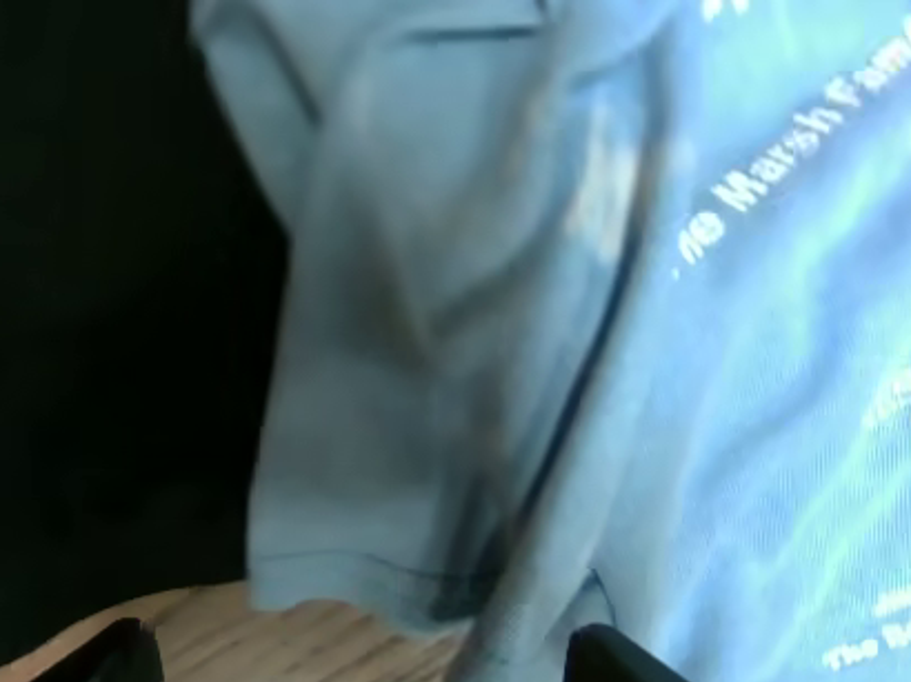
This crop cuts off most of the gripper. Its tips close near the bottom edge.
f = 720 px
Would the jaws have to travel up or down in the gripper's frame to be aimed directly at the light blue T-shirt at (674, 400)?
Move the gripper up.
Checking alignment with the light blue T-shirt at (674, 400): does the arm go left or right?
Going by the photo, right.
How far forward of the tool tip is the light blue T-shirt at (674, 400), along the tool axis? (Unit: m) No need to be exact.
0.04 m along the approach axis.
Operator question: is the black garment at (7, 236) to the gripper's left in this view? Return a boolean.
true
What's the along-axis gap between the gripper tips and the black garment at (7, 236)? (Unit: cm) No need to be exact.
About 5 cm along the axis.
